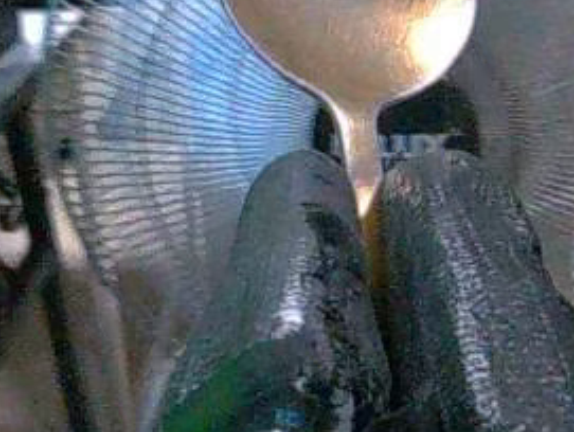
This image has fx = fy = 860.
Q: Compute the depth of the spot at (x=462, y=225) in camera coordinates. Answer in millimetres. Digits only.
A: 78
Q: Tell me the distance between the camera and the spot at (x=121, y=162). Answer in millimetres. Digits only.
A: 520
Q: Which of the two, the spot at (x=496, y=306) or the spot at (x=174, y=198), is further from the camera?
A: spot at (x=174, y=198)
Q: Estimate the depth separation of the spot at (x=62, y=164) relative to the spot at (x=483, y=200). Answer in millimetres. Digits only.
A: 441
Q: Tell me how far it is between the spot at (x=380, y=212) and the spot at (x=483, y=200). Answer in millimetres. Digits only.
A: 14
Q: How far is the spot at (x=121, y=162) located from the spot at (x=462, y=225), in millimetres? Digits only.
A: 458
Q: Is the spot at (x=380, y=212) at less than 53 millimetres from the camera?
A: No
